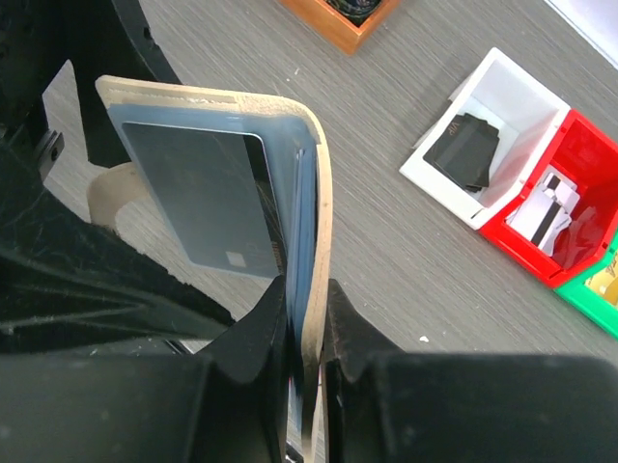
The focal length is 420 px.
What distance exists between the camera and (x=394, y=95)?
0.550 m

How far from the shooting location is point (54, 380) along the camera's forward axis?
0.033 m

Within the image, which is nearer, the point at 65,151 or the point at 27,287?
the point at 27,287

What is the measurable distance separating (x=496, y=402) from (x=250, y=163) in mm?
126

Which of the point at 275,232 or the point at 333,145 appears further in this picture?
the point at 333,145

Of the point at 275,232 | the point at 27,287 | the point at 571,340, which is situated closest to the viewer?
the point at 27,287

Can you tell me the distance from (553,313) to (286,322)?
1.762 feet

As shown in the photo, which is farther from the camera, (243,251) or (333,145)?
(333,145)

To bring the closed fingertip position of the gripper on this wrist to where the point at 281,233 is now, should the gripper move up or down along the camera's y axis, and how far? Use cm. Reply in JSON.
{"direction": "up", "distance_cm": 1.9}

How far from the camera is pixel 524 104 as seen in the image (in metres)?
0.526

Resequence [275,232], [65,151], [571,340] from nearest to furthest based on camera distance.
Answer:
[275,232] → [65,151] → [571,340]

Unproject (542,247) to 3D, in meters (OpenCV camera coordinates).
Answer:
(0.301, 0.020, 0.532)

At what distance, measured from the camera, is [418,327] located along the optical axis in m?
0.499

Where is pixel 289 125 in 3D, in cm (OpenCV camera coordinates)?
(-0.6, -3.3, 13.0)

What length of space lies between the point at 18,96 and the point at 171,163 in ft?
0.166

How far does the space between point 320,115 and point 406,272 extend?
22.3 cm

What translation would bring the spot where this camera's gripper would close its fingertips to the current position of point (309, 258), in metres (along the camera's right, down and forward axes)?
(0.002, -0.013, -0.046)

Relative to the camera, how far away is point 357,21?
1.674ft

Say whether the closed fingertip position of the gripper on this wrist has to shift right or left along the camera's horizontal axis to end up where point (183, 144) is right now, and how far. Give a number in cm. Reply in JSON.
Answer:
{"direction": "left", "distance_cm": 4.3}

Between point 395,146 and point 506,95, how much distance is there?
15.7cm

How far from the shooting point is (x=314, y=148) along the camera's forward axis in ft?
0.382

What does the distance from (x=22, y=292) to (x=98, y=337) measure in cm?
3.0

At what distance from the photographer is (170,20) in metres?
0.519

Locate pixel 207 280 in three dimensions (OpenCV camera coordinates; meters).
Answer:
(-0.114, 0.055, 0.470)

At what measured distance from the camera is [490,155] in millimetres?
547

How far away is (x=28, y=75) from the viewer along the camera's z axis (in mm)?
126

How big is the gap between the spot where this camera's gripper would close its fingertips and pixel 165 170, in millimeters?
71
